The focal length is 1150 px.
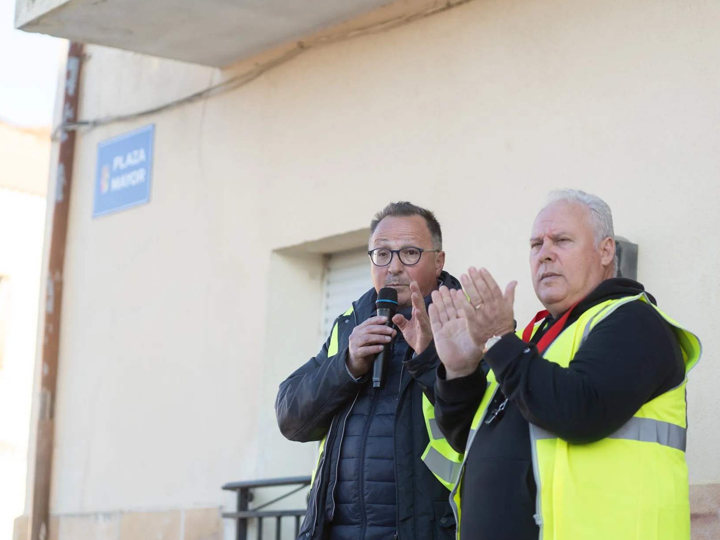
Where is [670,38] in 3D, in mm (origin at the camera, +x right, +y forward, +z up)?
(1246, 4580, 928)

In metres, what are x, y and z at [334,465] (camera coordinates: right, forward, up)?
(-0.08, 3.55, -0.60)

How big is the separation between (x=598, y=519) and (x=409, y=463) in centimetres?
83

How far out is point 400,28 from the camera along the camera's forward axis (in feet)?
19.6

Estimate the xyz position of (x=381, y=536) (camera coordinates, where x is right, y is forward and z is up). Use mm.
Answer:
(63, 3385, -786)

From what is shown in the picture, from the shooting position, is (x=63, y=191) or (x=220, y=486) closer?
(x=220, y=486)

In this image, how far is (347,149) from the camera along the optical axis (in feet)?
20.2

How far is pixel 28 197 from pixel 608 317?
14.1 m

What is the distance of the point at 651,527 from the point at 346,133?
3817mm

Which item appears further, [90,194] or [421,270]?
[90,194]

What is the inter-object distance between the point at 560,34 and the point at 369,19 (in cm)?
139

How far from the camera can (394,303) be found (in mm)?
3551

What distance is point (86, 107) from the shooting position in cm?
819

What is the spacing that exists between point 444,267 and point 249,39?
201 cm

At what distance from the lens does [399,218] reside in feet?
12.4

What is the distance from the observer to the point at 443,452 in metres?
3.34

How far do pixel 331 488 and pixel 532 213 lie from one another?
1993 millimetres

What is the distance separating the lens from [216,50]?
22.4 feet

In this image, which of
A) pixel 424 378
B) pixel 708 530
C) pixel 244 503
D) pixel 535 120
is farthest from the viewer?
pixel 244 503

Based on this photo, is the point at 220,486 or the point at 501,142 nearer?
the point at 501,142

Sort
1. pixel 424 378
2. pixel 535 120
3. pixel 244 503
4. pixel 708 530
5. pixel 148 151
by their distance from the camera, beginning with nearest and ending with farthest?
1. pixel 424 378
2. pixel 708 530
3. pixel 535 120
4. pixel 244 503
5. pixel 148 151

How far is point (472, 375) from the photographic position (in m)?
3.06

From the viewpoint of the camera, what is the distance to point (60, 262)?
8024 millimetres
